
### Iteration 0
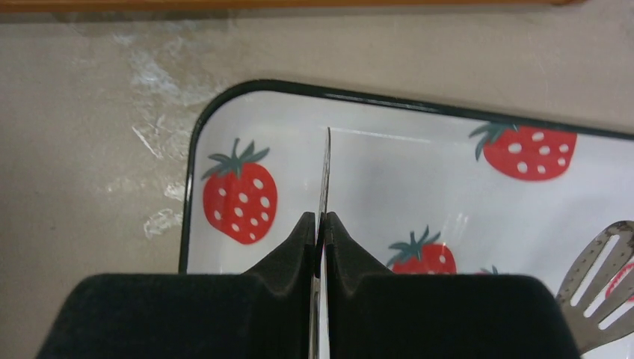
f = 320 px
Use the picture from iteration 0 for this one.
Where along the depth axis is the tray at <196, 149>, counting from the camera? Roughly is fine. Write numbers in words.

Eighteen centimetres


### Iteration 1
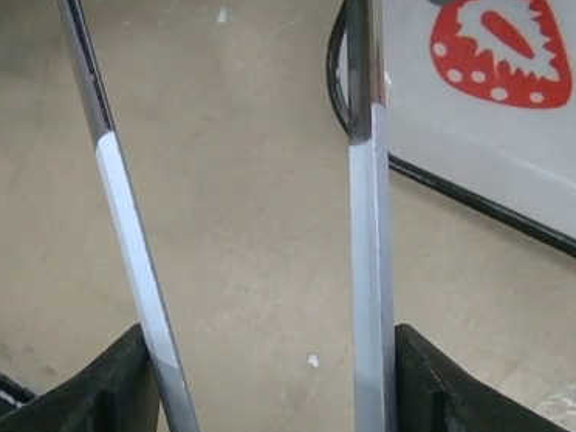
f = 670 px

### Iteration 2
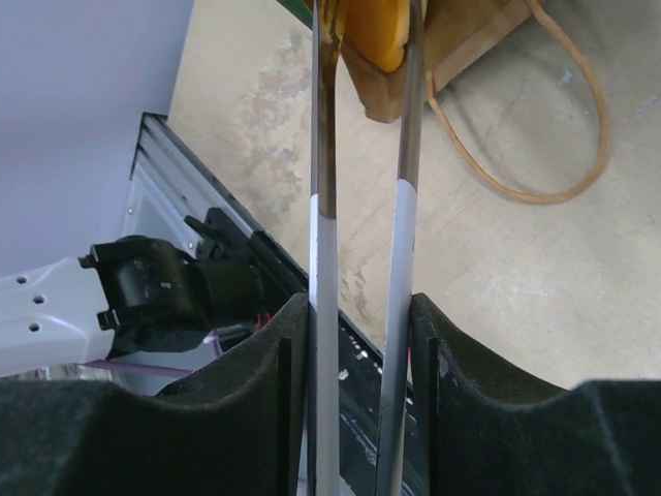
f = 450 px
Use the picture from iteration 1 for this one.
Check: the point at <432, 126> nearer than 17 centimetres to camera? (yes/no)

No

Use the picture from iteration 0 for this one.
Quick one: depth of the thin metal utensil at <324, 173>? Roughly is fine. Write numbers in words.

Twenty-one centimetres

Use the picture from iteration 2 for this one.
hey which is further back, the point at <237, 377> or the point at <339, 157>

The point at <339, 157>

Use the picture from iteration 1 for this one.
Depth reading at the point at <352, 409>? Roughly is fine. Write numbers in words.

Thirty centimetres

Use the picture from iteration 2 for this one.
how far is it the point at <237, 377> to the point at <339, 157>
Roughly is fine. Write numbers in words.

Thirty centimetres

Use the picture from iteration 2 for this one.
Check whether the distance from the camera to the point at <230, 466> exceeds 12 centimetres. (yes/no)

No

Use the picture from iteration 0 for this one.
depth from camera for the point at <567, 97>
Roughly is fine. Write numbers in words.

Twenty-three centimetres

